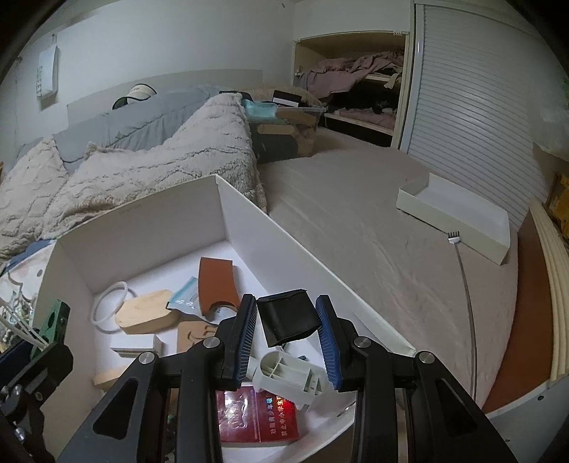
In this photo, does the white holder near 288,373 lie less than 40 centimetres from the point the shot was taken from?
yes
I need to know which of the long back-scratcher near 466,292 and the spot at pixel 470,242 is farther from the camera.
the spot at pixel 470,242
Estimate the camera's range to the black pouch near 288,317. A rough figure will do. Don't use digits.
ten centimetres
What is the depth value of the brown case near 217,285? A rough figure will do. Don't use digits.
twenty-four centimetres
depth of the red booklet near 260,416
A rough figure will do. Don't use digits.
fourteen centimetres
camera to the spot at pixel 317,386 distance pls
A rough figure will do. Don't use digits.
sixteen centimetres
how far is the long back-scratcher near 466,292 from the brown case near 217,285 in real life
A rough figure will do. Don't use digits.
thirty-nine centimetres
